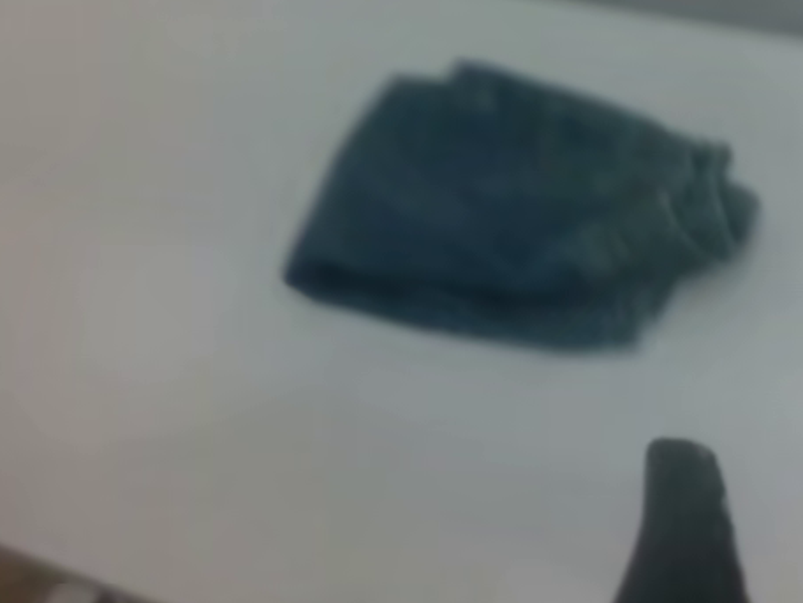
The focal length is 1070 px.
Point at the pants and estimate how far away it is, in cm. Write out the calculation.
Location: (500, 224)
Edge pixels: (333, 162), (697, 271)
Size in pixels = √((697 − 333)² + (271 − 162)²) = 380 px
True size ≈ 25.5 cm
Distance from the camera = focal length × true size / size in pixels = 1070 × 25.5 / 380 = 71.8 cm
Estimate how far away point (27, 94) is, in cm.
88.4
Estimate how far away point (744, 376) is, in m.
0.64
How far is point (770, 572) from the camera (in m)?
0.55
